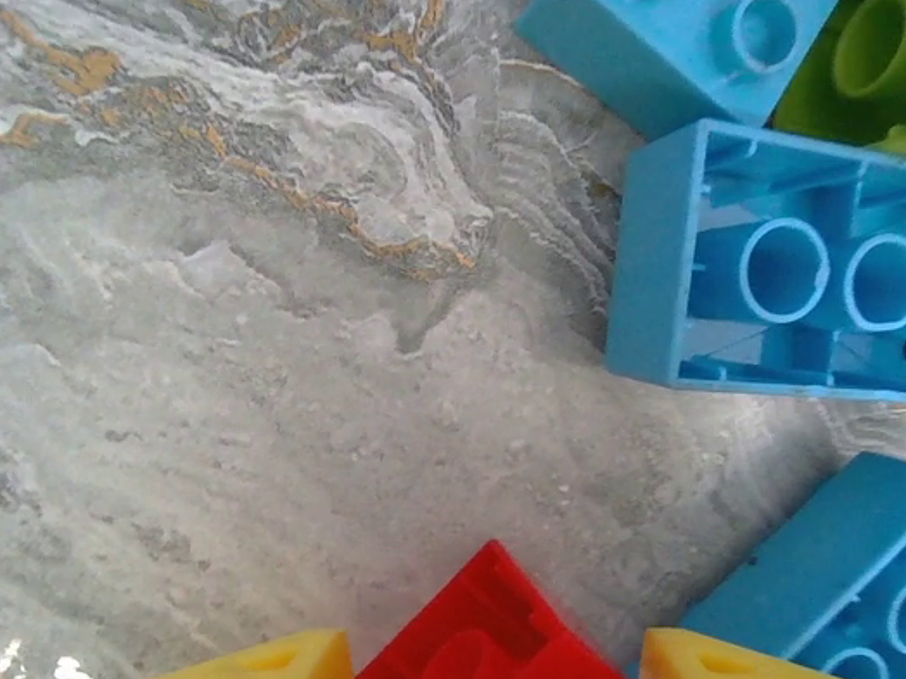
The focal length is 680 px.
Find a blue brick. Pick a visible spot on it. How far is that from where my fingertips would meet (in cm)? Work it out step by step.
Where the fingertips would meet: pixel (495, 667), depth ≈ 9.3 cm
Blue brick: pixel (791, 265), depth ≈ 8.9 cm
Forward = object depth - fingertip depth = 8.9 - 9.3 = -0.4 cm
Right of the fingertips ≈ 3.9 cm
Down from the fingertips ≈ -5.4 cm
Total distance = √(forward² + right² + down²) = √((-0.4)² + 3.9² + (-5.4)²) = 6.7 cm
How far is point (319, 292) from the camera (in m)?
0.093
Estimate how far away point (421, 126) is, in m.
0.093
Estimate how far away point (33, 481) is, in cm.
8.8
